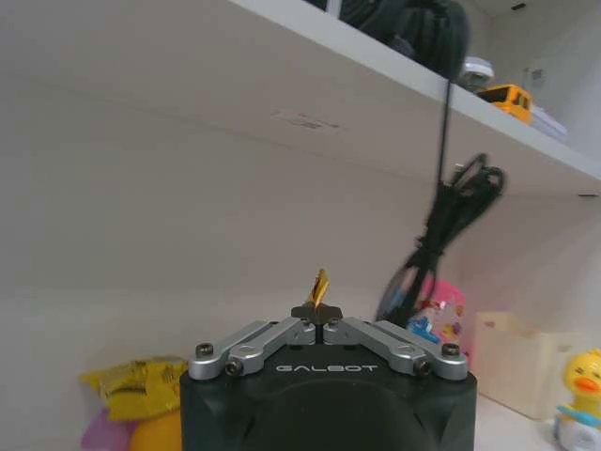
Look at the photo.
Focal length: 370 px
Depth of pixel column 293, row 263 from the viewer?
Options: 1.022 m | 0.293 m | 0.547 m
0.547 m

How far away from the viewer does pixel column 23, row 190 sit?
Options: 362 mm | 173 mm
362 mm

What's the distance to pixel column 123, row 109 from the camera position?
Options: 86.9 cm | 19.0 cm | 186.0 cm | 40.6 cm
40.6 cm

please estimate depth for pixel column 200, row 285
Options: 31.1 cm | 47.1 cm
47.1 cm

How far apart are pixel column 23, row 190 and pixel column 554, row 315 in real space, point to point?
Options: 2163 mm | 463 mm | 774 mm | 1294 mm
774 mm

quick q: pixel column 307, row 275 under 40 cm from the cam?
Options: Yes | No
No

